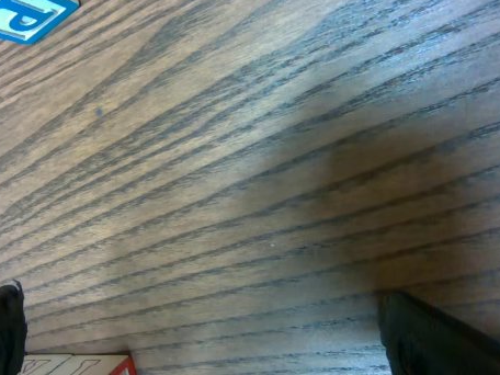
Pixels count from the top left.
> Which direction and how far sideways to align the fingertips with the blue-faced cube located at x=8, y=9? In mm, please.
left: 67
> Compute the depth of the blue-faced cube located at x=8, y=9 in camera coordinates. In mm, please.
115
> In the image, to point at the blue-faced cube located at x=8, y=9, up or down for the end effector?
up
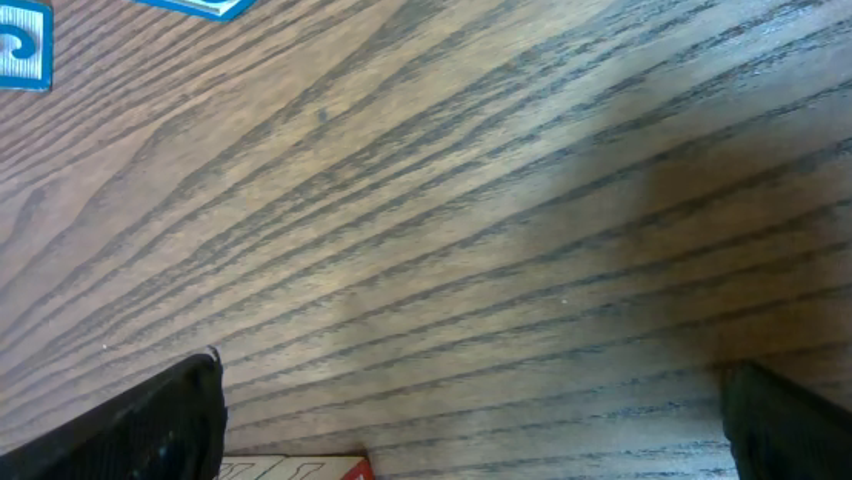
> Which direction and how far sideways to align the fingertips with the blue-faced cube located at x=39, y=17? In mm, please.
left: 157
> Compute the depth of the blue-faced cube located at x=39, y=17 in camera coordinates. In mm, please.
172
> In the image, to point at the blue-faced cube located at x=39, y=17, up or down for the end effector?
up
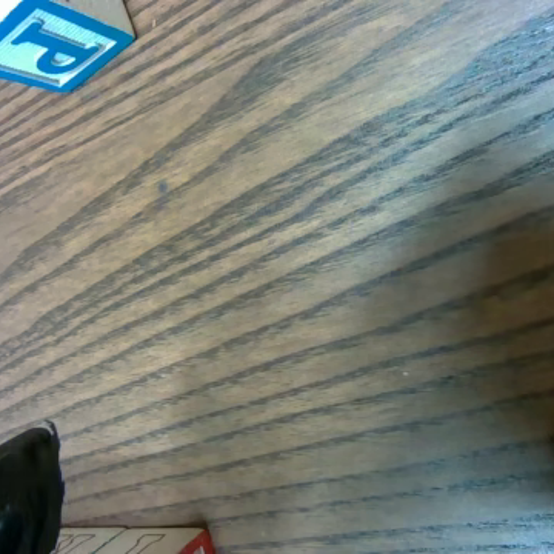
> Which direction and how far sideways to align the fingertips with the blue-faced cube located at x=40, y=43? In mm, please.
left: 67
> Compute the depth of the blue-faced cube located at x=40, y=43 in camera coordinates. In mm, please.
116
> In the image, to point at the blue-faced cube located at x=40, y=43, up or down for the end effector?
up
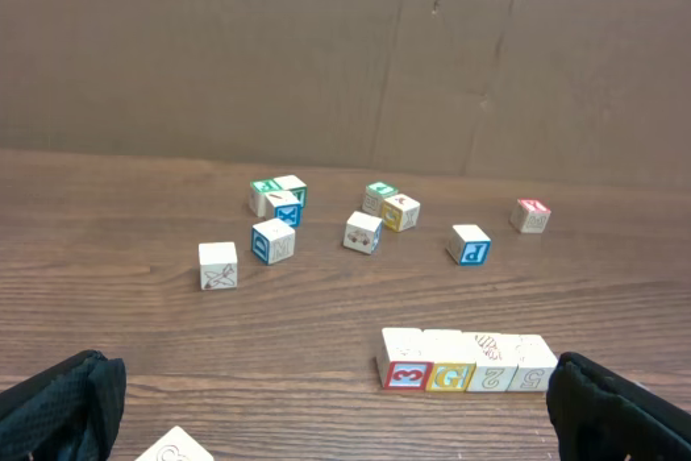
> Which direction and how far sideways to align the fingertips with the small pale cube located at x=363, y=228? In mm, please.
right: 44
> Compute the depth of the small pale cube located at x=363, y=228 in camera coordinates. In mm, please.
432
